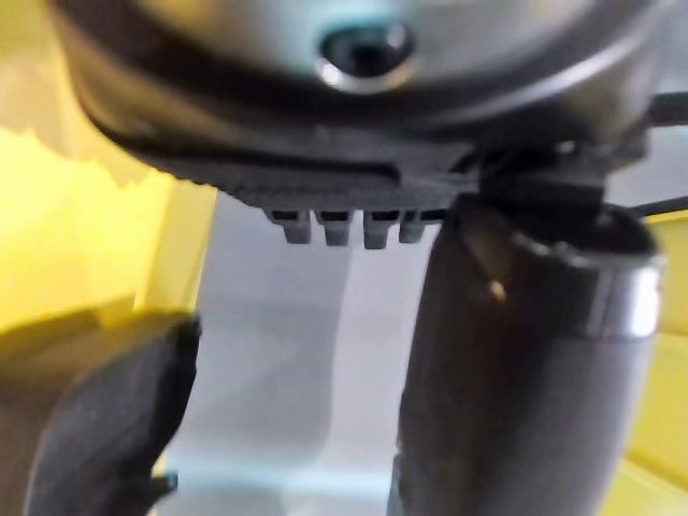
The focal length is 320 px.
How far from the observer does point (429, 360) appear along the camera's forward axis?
65 millimetres

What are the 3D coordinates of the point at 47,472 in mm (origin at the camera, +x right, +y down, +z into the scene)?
(-70, 45, 70)

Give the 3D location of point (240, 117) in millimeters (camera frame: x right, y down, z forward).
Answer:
(-18, -24, 48)

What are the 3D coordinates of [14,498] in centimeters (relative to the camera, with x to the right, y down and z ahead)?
(-7.1, 4.6, 6.3)

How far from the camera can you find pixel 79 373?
0.264ft

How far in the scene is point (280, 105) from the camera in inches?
1.83

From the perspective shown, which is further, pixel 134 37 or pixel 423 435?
pixel 423 435

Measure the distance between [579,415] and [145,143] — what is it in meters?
0.081

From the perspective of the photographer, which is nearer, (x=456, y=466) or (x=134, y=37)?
(x=134, y=37)

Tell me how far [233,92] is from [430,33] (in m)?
0.028

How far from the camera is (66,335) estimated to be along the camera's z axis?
3.74 inches

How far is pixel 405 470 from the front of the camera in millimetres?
79

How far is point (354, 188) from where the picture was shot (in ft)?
0.201

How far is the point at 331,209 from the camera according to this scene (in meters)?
0.076

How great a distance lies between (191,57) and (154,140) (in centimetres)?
1.6

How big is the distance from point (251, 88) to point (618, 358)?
0.212ft

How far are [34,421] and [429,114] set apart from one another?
10.2cm

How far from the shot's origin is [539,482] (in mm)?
52

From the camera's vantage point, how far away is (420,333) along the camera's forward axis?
0.067 meters

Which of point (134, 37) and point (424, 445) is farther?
point (424, 445)
